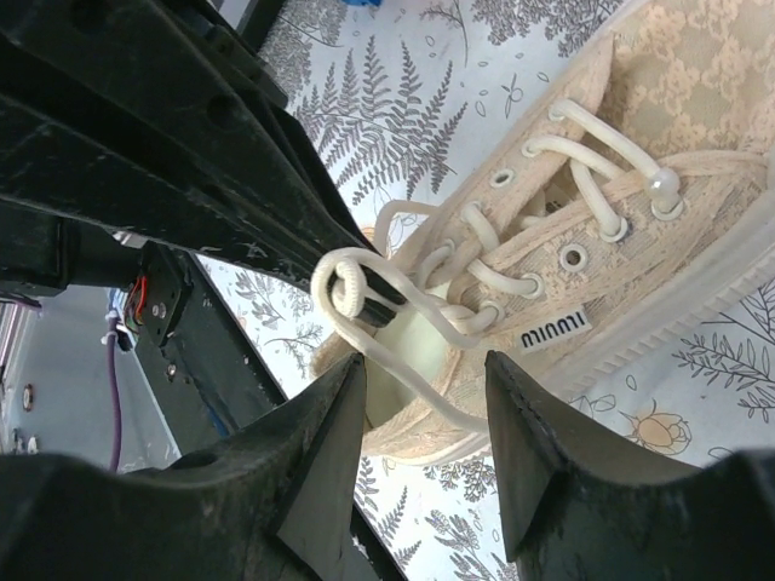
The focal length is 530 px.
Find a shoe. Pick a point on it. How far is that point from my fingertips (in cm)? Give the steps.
Where the fingertips would meet: at (424, 360), depth ≈ 14.9 cm
Shoe: at (646, 174), depth ≈ 15.3 cm
Ahead = object depth − fingertip depth = 15.3 − 14.9 = 0.4 cm
Right of the fingertips ≈ 6.5 cm
Down from the fingertips ≈ -5.4 cm
Distance = √(ahead² + right² + down²) = √(0.4² + 6.5² + (-5.4)²) = 8.5 cm
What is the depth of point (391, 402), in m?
0.197
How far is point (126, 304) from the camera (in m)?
0.534
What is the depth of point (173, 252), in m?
0.479
